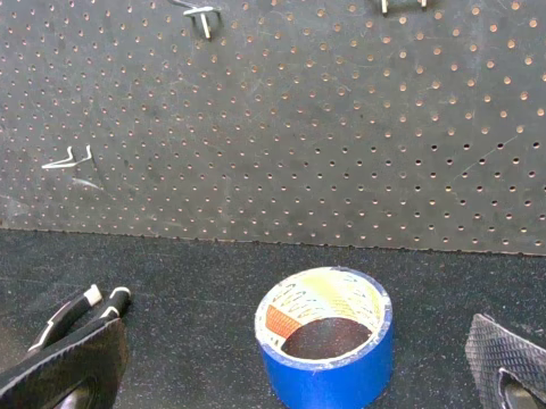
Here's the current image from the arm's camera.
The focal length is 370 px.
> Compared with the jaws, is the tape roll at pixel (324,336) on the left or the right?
right
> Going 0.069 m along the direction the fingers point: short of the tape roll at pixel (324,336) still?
yes
